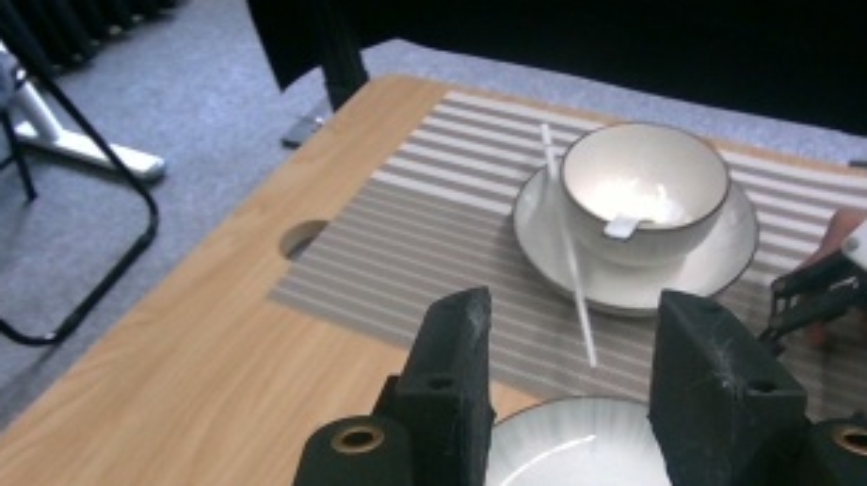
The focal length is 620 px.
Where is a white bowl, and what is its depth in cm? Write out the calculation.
Pixel: (642, 173)
Endpoints: (569, 194), (727, 194)
Span in pixels = 727 − 569 = 158 px
Actual span ≈ 10.8 cm
Distance = focal length × actual span / span in pixels = 620 × 10.8 / 158 = 42.4 cm
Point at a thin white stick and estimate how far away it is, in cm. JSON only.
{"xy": [571, 267], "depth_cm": 41.3}
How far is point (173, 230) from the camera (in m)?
1.431
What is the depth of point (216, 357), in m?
0.425
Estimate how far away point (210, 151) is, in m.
1.618
